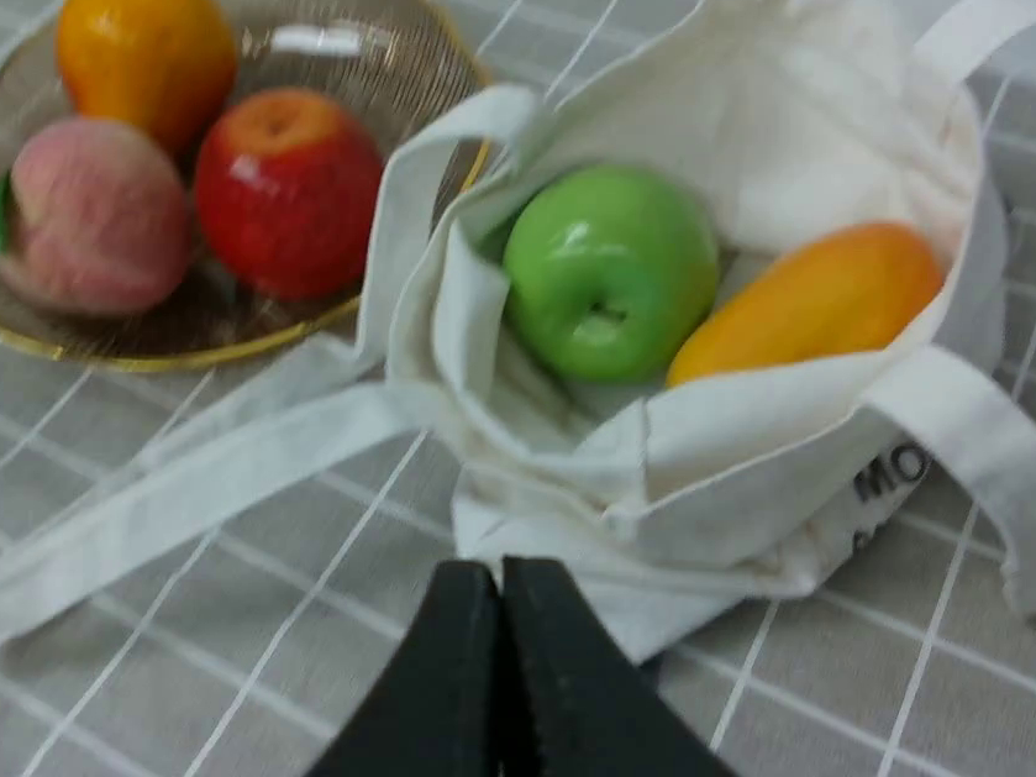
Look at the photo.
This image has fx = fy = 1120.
(1) Which is nearer to the camera, would you say: the bag or the mango at (841, 293)? Use a full sentence.
Solution: Comparing the bag with the mango at (841, 293), the nearer to the camera is the mango.
(2) Estimate the real-world distance between the bag at (787, 105) and the green apple at (611, 247). Use a full sentence.
Solution: The vector from the bag at (787, 105) to the green apple at (611, 247) has a length of 11.7 centimetres.
(3) The green apple at (611, 247): how wide? Use a full sentence.
Solution: The span of the green apple at (611, 247) from edge to edge is 7.5 centimetres.
